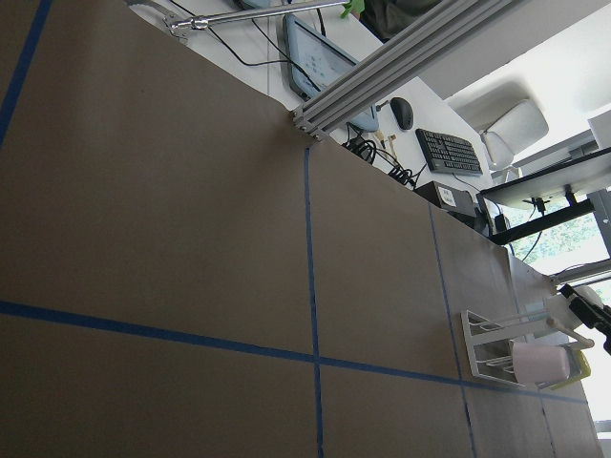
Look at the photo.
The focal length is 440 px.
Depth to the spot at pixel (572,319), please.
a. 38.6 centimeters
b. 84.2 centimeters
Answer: b
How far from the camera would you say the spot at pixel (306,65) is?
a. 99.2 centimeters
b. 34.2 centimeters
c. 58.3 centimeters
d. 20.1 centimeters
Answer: a
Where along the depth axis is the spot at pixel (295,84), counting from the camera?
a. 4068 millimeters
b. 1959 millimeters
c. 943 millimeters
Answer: c
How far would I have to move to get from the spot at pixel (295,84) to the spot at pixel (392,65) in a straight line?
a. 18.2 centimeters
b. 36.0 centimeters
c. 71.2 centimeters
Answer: b
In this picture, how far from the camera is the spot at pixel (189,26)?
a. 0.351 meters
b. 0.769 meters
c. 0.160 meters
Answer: b
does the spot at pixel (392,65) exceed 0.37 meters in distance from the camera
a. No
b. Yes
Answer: b
